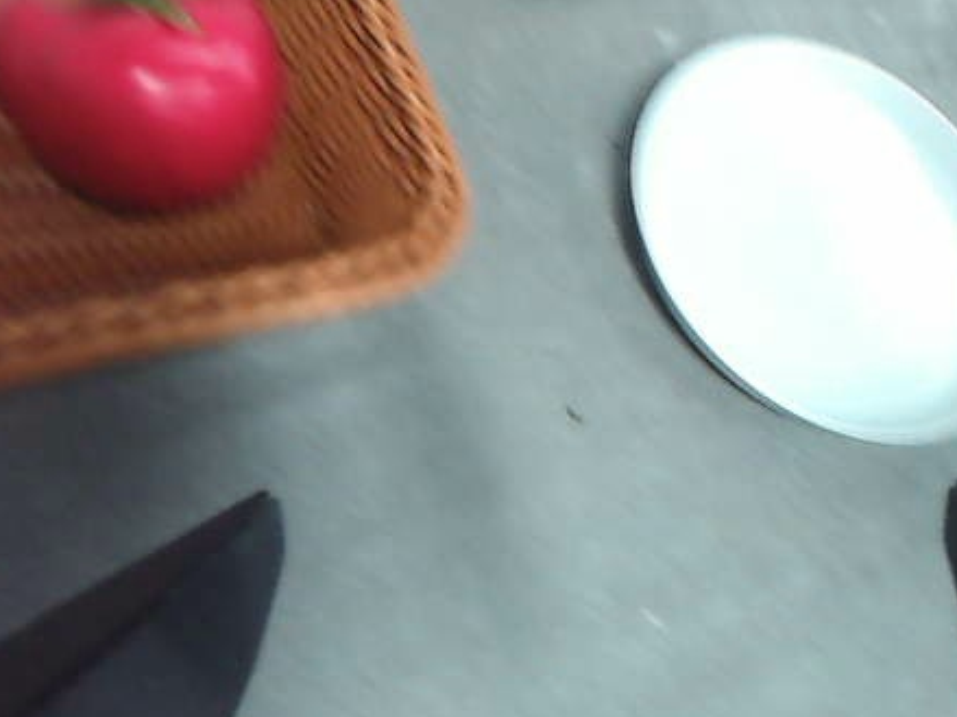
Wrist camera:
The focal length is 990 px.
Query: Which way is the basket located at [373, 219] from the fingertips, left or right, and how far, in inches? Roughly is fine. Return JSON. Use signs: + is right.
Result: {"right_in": -3}
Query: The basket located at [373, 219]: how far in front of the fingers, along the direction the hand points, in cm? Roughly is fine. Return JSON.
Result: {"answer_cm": 20}
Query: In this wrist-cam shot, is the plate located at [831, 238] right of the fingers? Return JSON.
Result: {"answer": true}
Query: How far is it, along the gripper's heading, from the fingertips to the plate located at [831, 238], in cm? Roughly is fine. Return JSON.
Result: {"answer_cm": 30}
